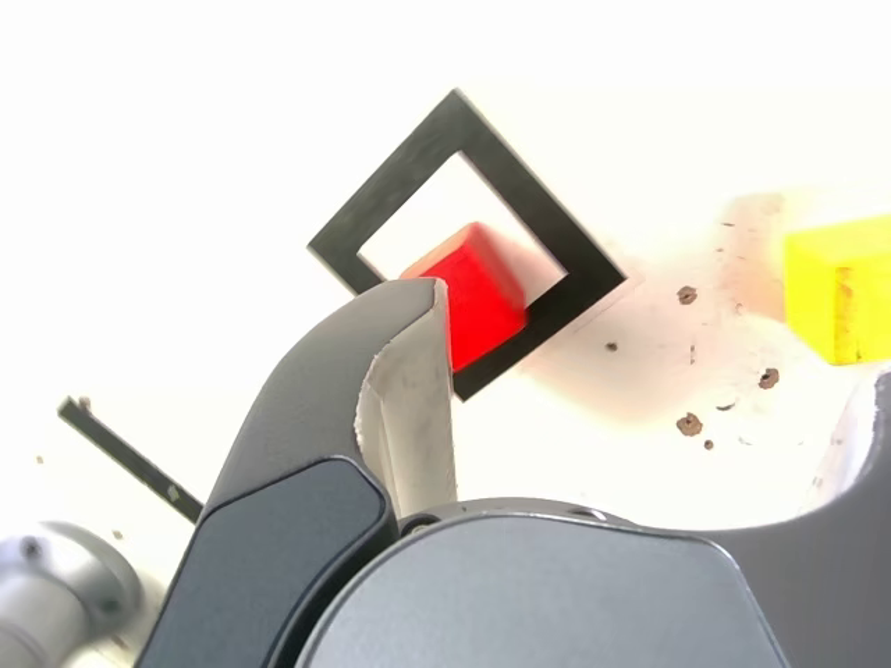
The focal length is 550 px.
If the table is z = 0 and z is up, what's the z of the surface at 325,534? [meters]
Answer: 0.187
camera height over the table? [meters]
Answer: 0.233
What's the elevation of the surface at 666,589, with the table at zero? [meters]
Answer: 0.193
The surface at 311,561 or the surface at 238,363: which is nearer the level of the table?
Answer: surface at 238,363
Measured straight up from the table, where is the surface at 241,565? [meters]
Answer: 0.191
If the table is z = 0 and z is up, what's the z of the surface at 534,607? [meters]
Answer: 0.195
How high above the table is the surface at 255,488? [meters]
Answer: 0.181
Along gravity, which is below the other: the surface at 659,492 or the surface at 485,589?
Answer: surface at 659,492
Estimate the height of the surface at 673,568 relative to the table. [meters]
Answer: 0.191
